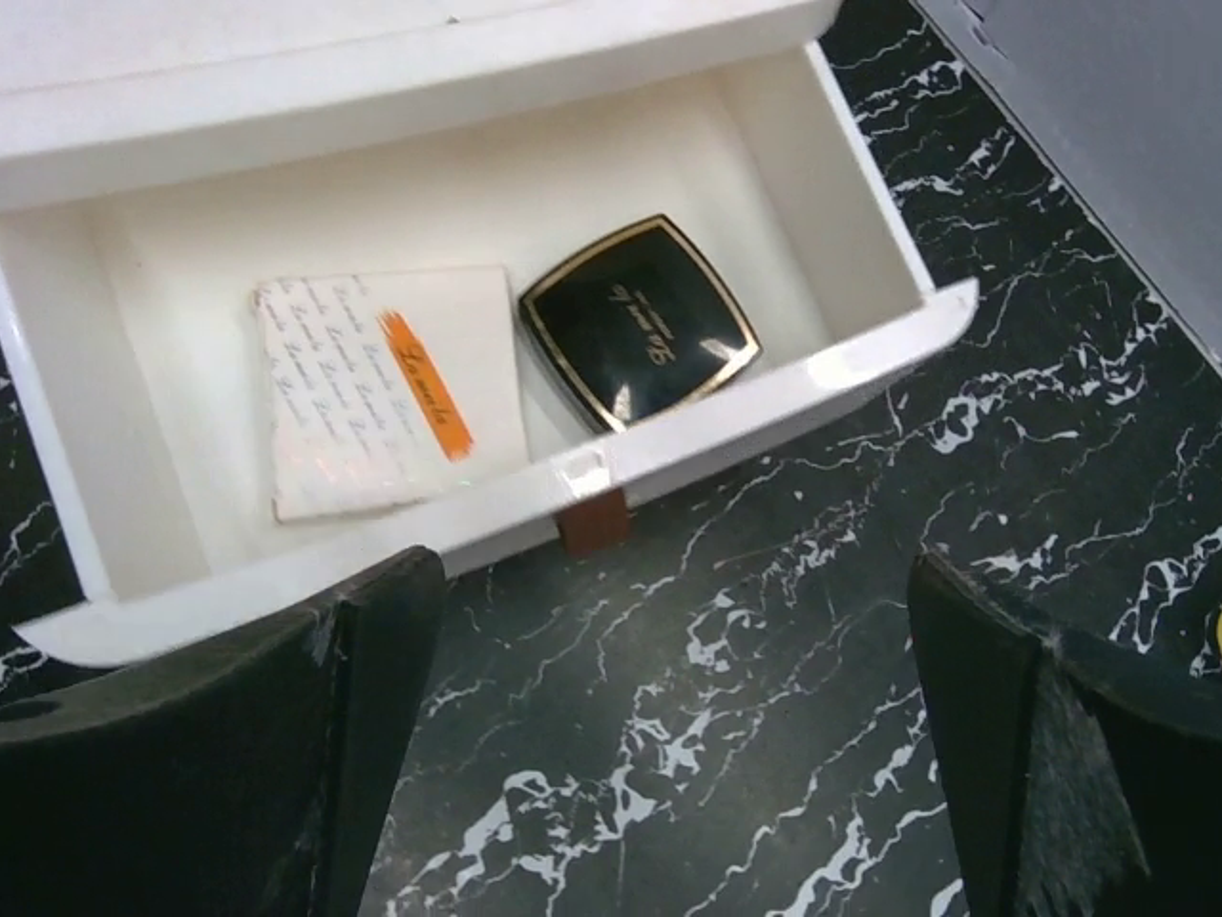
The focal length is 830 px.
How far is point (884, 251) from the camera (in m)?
0.265
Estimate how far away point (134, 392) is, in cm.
25.2
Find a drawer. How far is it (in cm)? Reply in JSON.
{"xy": [121, 272], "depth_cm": 26.6}
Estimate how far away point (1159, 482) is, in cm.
51.8
